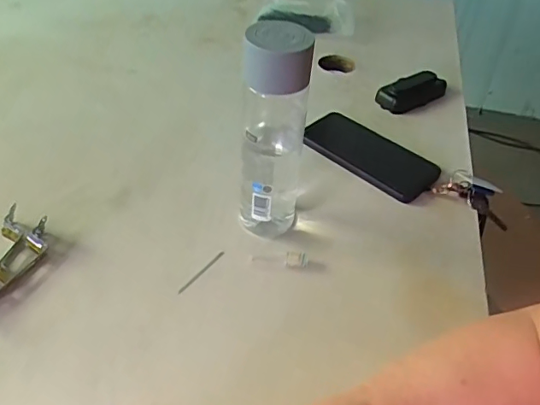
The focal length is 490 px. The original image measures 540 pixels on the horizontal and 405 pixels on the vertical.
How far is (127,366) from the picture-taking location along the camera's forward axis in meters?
0.393

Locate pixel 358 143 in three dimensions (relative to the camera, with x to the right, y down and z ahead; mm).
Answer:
(115, -77, 639)

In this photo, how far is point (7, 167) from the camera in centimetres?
53.9

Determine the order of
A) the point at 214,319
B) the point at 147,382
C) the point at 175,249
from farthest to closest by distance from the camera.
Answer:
the point at 175,249
the point at 214,319
the point at 147,382

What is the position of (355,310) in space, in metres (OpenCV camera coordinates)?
(0.076, 0.097, 0.441)

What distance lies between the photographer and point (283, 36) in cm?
36.7

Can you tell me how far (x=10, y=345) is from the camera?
395mm

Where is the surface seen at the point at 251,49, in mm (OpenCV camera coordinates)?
(-14, -113, 362)

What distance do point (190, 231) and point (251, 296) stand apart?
0.095 m

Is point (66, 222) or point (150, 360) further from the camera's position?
point (66, 222)

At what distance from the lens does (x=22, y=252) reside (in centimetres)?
46.1

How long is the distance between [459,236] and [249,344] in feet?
0.858

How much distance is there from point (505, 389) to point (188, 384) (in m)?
0.230

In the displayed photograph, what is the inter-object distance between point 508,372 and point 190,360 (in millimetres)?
236

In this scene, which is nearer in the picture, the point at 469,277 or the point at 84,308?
the point at 84,308

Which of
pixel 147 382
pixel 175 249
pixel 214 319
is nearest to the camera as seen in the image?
pixel 147 382

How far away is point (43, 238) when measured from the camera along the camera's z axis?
0.479 meters

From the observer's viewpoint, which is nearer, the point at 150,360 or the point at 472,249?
the point at 150,360

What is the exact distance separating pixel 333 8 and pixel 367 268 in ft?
1.847

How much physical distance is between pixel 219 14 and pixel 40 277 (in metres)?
0.626

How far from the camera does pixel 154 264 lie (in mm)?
462

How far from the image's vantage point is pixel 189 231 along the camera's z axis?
49.0cm

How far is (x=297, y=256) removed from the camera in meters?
0.467
